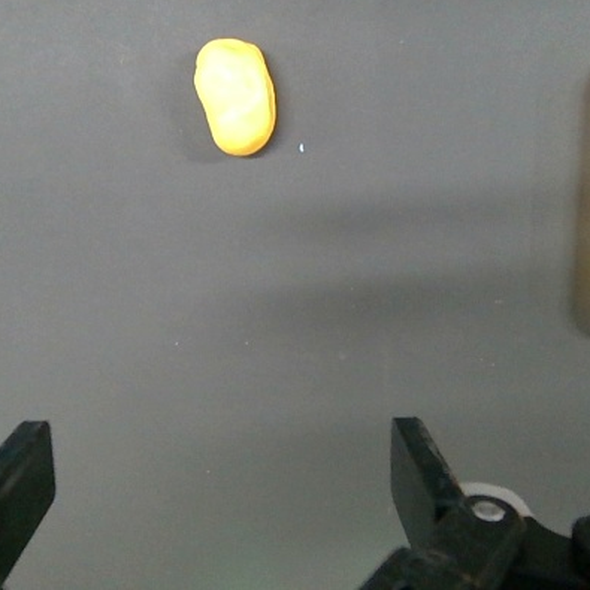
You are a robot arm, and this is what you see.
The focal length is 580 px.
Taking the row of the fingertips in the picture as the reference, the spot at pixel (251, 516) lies below it.
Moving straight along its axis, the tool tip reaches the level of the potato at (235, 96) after 312 millimeters.
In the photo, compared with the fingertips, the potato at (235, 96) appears higher.
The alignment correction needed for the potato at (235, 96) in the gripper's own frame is 10 millimeters to the left and 149 millimeters up.
